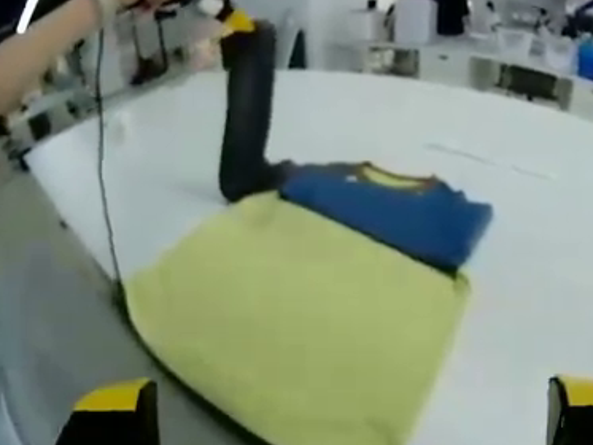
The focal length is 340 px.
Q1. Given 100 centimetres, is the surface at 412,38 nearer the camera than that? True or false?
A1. false

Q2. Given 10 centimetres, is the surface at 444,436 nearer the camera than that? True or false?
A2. false

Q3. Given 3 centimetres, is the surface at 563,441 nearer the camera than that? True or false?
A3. false

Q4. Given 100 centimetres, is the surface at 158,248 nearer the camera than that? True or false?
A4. true

